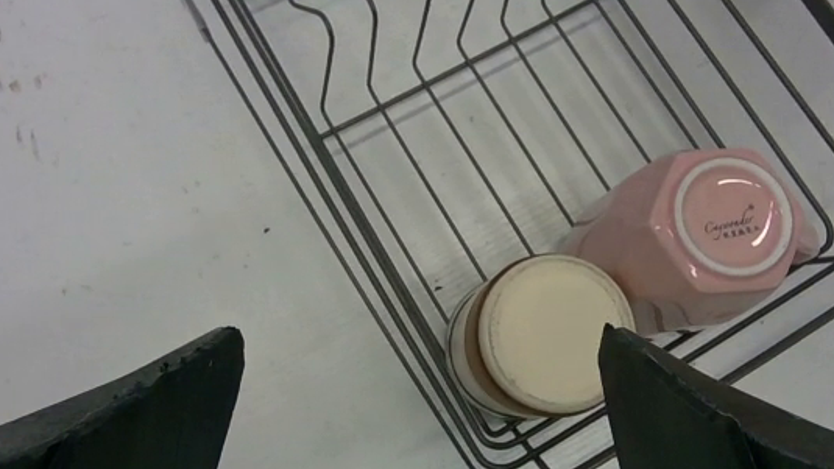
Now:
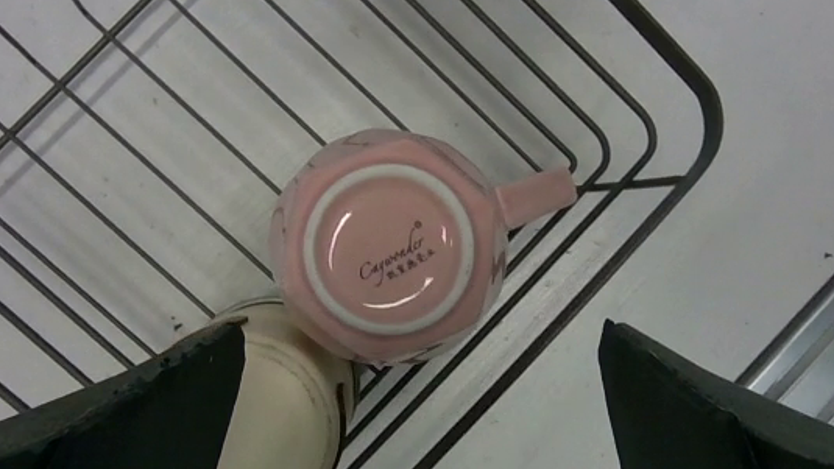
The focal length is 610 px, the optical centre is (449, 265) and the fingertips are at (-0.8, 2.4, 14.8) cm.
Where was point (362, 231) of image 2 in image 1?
[713, 200]
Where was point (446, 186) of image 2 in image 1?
[779, 185]
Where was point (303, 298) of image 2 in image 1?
[664, 231]
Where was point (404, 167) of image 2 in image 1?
[752, 165]
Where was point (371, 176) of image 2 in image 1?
[729, 165]
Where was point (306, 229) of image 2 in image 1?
[680, 185]
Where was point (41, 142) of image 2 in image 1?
[398, 115]
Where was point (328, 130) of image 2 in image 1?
[604, 165]
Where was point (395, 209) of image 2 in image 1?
[738, 192]
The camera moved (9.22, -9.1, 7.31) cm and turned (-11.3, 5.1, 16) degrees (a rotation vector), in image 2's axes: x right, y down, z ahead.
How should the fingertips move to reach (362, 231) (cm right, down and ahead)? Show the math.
Same point in image 1: (713, 200)
Lens distortion: small
Without the rotation = (713, 200) rotated by (11.3, -5.1, -16) degrees = (618, 14)
Shift in x = 618 - 362 = 256 px
Pixels from centre = 618 - 449 = 169 px
Depth = (focal length * move right - pixels from centre * move ahead) / shift = (610 * 9.22 - 169 * 7.31) / 256 = (5624.2 - 1235.39) / 256 = 4388.81 / 256 = 17.1 cm
Right of the camera = (x - centre x) * depth / focal length = (362 - 449) * 17.1 / 610 = -2.4 cm
Down from the camera = (y - centre y) * depth / focal length = (231 - 265) * 17.1 / 610 = -1.0 cm
Offset = (right, down, depth) - fingertips = (-2.4, -1.0, 17.1) - (-0.8, 2.4, 14.8) = (-1.6, -3.4, 2.3) cm
Between the fingers? no
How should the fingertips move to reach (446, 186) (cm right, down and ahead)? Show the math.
Same point in image 1: (779, 185)
Lens distortion: small
Without the rotation = (779, 185) rotated by (11.3, -5.1, -16) degrees = (678, -19)
Shift in x = 678 - 446 = 232 px
Pixels from centre = 678 - 449 = 229 px
Depth = (focal length * move right - pixels from centre * move ahead) / shift = (610 * 9.22 - 229 * 7.31) / 232 = (5624.2 - 1673.99) / 232 = 3950.21 / 232 = 17.0 cm
Right of the camera = (x - centre x) * depth / focal length = (446 - 449) * 17.0 / 610 = -0.1 cm
Down from the camera = (y - centre y) * depth / focal length = (186 - 265) * 17.0 / 610 = -2.2 cm
Offset = (right, down, depth) - fingertips = (-0.1, -2.2, 17.0) - (-0.8, 2.4, 14.8) = (0.7, -4.6, 2.2) cm
Between the fingers? no
